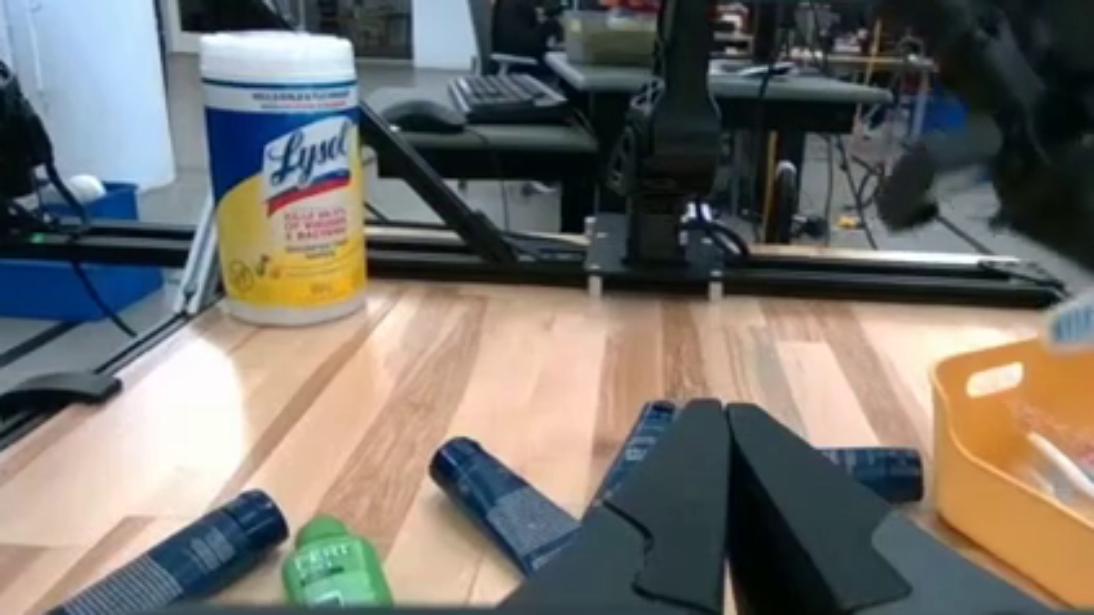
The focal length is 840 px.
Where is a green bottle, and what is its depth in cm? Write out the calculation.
Pixel: (329, 572)
Endpoints: (288, 560), (376, 560)
Apparent size = 376 - 288 = 88 px
True size ≈ 3.7 cm
Distance from the camera = focal length * true size / apparent size = 840 * 3.7 / 88 = 35.3 cm
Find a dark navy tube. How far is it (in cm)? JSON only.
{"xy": [197, 562], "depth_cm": 35.1}
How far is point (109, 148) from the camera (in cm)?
348.6
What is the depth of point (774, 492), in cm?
7.8
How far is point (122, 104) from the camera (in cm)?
346.8
